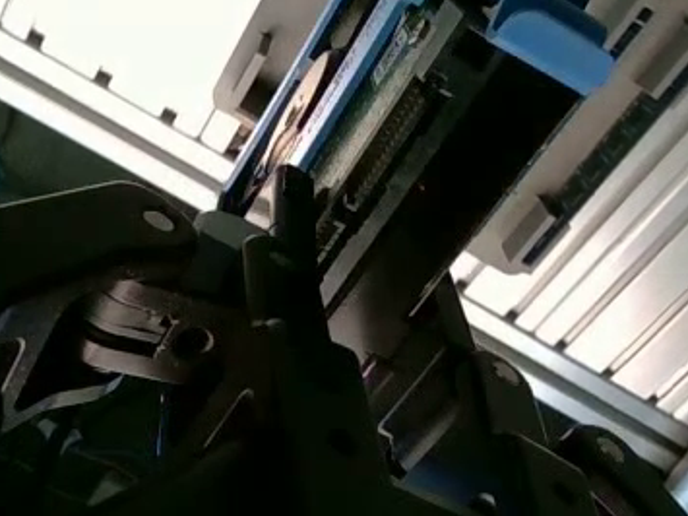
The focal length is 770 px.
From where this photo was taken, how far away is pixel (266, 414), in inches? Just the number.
3.5
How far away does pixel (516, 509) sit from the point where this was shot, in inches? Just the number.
3.7
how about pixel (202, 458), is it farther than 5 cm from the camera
yes
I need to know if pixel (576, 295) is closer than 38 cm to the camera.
no
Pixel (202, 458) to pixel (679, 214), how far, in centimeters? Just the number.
43.1
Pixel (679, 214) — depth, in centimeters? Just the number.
45.7
